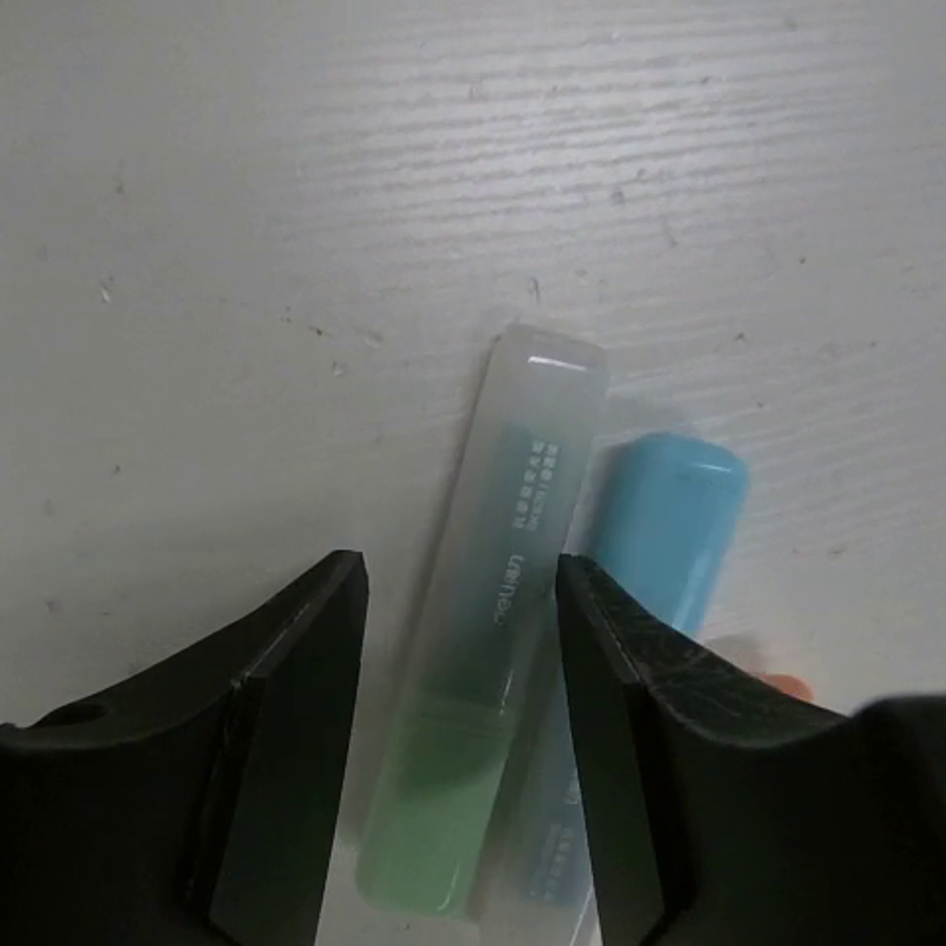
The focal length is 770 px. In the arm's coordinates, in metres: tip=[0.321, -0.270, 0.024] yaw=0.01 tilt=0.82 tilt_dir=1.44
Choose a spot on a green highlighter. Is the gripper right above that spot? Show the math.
Green highlighter: pixel (489, 596)
Spot straight below the gripper: (454, 561)
Error right in the picture ≈ 0.007 m
Error up in the picture ≈ -0.007 m
Picture right, in the arm's axes = (cos(yaw), sin(yaw)) = (cos(0.01), sin(0.01)) = (1.000, 0.010)
Picture up, in the arm's axes = (-sin(yaw), cos(yaw)) = (-0.010, 1.000)
Move = error right * picture right + error up * picture up = 0.007 * (1.000, 0.010) + (-0.007) * (-0.010, 1.000) = (0.007, -0.007) m
Goal = tip + move = (0.321, -0.270) + (0.007, -0.007) = (0.328, -0.277) m
Distance to move = sqrt(0.007^2 + (-0.007)^2) = 0.010 m
Lined up (within 0.02 m)? 0.010 < 0.02, so yes
